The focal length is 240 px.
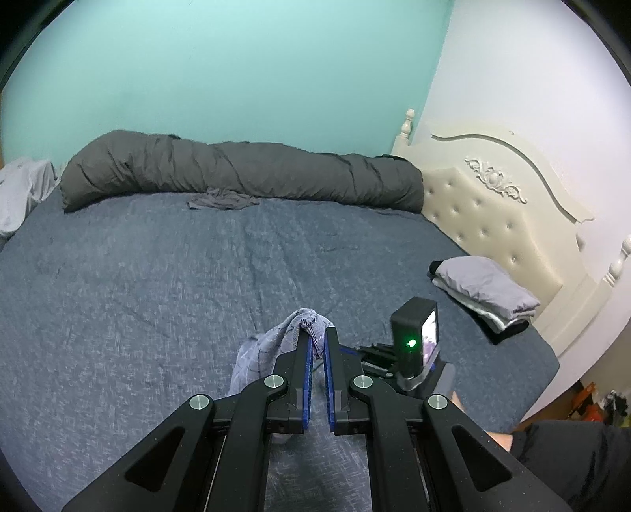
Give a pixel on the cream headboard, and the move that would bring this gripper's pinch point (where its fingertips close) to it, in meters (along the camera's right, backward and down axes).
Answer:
(493, 221), offset (0.764, -0.715, -0.252)

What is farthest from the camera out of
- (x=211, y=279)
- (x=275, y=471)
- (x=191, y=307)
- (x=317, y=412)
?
(x=211, y=279)

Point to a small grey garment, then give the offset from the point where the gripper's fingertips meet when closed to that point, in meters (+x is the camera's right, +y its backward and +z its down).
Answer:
(221, 201), offset (-0.333, -0.665, -0.280)

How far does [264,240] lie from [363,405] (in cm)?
67.6

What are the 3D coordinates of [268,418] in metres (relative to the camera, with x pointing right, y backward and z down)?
(-0.014, -0.063, 0.044)

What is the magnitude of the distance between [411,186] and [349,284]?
747 mm

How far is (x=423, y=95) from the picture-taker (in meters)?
1.14

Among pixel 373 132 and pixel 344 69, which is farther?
pixel 373 132

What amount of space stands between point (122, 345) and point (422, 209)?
4.473ft

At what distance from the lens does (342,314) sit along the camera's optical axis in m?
0.56

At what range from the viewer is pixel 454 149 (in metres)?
0.98

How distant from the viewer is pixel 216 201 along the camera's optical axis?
78.6 cm

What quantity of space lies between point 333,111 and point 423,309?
1261 millimetres

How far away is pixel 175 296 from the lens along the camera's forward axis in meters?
0.45

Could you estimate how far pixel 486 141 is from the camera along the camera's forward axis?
2.635 ft

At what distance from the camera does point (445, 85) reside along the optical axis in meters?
1.00

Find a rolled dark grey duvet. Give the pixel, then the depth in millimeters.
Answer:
(245,177), 871 millimeters

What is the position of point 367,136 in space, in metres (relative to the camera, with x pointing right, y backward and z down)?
(0.295, -1.255, -0.786)

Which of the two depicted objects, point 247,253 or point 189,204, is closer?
point 247,253

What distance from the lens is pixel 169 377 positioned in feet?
1.07
